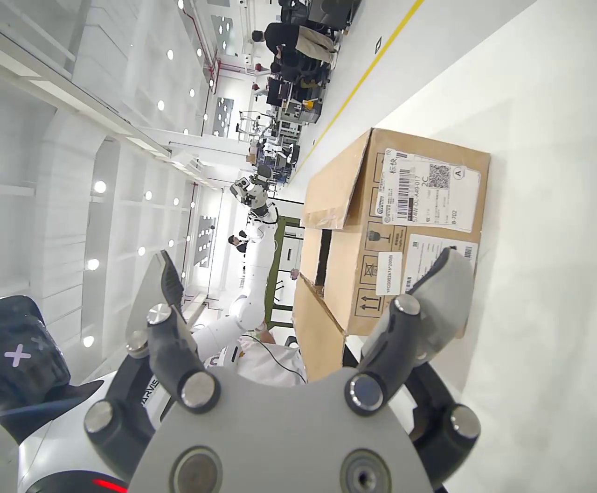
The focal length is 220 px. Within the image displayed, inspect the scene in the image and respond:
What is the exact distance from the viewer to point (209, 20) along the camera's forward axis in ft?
18.753

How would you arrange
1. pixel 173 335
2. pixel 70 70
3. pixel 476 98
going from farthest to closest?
pixel 70 70, pixel 476 98, pixel 173 335

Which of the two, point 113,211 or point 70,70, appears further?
point 113,211

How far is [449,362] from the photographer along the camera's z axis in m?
0.279

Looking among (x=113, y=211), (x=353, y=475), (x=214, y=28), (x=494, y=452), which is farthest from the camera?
(x=214, y=28)

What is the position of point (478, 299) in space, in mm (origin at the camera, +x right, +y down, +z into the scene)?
(225, 75, 252)

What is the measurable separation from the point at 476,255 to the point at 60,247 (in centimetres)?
563.6

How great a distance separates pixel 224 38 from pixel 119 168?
4718mm

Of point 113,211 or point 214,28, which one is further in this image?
point 214,28

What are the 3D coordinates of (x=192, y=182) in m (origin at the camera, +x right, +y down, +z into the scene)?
(-3.429, -1.885, 7.730)

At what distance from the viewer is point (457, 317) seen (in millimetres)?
76

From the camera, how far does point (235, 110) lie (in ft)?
21.544

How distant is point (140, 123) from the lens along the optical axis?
4.884 m

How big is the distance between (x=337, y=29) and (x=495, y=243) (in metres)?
4.425

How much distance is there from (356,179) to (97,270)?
6046mm

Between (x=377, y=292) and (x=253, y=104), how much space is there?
715.5 cm

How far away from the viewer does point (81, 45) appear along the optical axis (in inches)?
127.12

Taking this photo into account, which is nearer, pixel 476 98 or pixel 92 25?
pixel 476 98

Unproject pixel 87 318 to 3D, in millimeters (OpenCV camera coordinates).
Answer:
(-4224, 1701, 4415)

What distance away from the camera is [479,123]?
0.268 m

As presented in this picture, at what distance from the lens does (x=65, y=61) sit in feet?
10.432

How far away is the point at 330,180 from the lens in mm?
346

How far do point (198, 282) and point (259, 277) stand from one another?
7.284 metres
